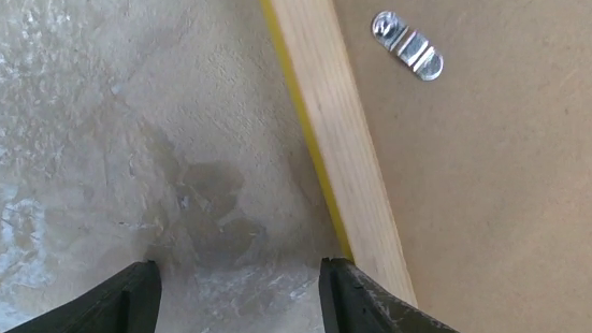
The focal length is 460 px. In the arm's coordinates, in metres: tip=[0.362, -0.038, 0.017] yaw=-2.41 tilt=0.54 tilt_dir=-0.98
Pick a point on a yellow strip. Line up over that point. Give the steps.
Yellow strip: pixel (279, 42)
Going straight down, the gripper lands at: (241, 262)
Error right in the image ≈ 0.011 m
Error up in the image ≈ 0.069 m
Image right, in the arm's axes = (cos(yaw), sin(yaw)) = (cos(-2.41), sin(-2.41)) = (-0.744, -0.668)
Image up, in the arm's axes = (-sin(yaw), cos(yaw)) = (0.668, -0.744)
Move = error right * image right + error up * image up = 0.011 * (-0.744, -0.668) + 0.069 * (0.668, -0.744) = (0.038, -0.059) m
Target = tip + move = (0.362, -0.038) + (0.038, -0.059) = (0.400, -0.097) m
Distance to move = sqrt(0.038^2 + (-0.059)^2) = 0.070 m
Lined up before the move (within 0.02 m)? 0.070 >= 0.02, so no
